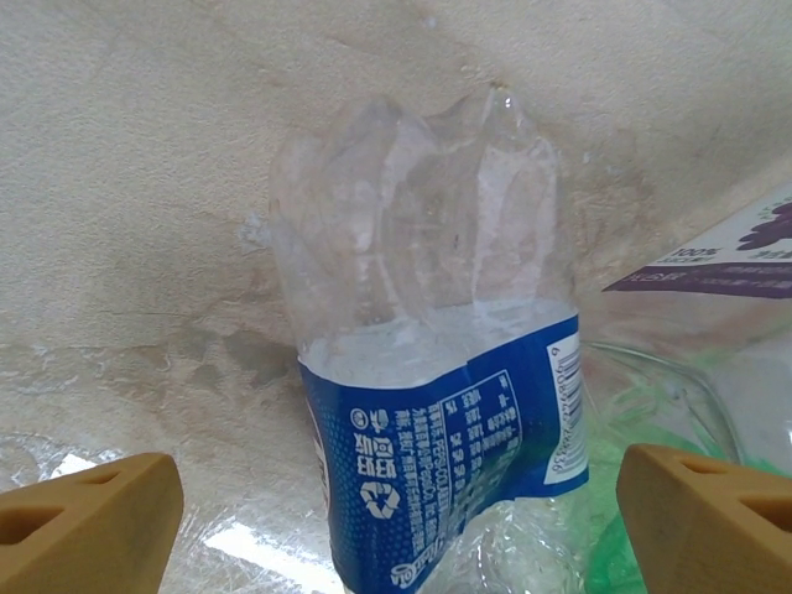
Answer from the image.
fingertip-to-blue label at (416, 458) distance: 16mm.
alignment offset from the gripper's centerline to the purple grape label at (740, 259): Right by 82mm; up by 30mm.
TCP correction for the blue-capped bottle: Right by 15mm; down by 9mm.
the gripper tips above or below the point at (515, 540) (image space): Above.
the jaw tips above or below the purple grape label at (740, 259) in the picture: Below.
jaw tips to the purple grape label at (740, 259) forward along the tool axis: 36mm.
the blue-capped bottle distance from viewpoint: 95mm.
